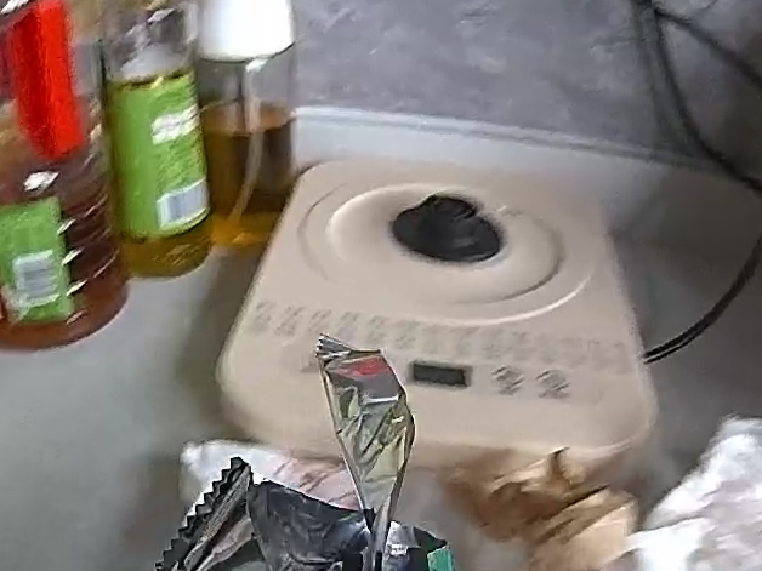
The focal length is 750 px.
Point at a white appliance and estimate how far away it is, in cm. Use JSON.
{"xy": [488, 290], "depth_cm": 33.3}
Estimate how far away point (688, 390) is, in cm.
33.0
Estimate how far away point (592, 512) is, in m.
0.194
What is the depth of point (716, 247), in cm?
43.4
